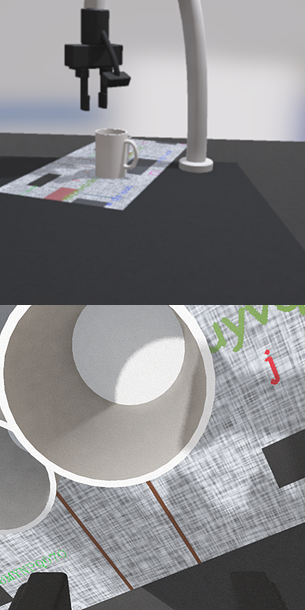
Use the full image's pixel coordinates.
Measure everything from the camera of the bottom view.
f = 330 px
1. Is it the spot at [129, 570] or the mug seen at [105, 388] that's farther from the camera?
the spot at [129, 570]
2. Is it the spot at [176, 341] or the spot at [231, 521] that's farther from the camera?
the spot at [231, 521]
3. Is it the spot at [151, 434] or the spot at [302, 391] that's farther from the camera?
the spot at [302, 391]
